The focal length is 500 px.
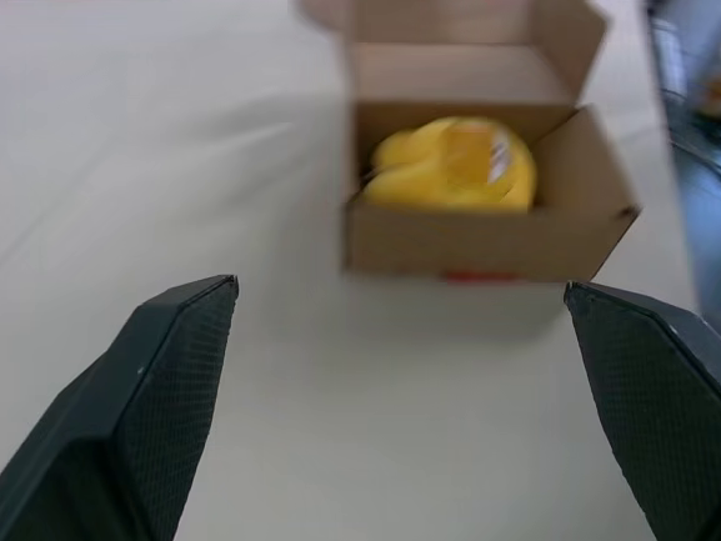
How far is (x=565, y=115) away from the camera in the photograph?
31.9 cm

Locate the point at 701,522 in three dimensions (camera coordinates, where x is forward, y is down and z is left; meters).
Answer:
(0.062, 0.032, -0.044)

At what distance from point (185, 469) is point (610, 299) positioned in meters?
0.08

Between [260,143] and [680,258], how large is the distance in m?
0.30

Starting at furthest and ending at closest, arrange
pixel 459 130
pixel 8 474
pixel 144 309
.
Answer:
1. pixel 459 130
2. pixel 144 309
3. pixel 8 474

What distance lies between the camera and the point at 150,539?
66 mm

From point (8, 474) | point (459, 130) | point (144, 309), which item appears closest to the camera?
point (8, 474)

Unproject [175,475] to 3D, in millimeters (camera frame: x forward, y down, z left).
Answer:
(71, 30, 27)

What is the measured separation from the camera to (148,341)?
0.224ft

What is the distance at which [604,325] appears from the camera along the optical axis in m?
0.09

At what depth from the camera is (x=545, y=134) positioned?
335 mm

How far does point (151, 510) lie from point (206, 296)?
3.5 cm

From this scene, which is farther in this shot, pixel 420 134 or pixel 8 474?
pixel 420 134

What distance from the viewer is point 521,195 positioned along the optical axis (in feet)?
0.94

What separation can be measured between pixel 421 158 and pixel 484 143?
0.04 meters

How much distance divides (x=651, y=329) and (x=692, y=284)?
0.28 m

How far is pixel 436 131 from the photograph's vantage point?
29.2 centimetres

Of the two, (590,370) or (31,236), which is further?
(31,236)

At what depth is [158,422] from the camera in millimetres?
66

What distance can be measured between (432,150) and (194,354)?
23.3cm

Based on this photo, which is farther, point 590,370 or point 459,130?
point 459,130

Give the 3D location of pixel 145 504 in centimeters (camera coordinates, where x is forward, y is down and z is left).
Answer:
(6.3, 3.0, 2.7)

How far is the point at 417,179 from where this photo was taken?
27.7 cm
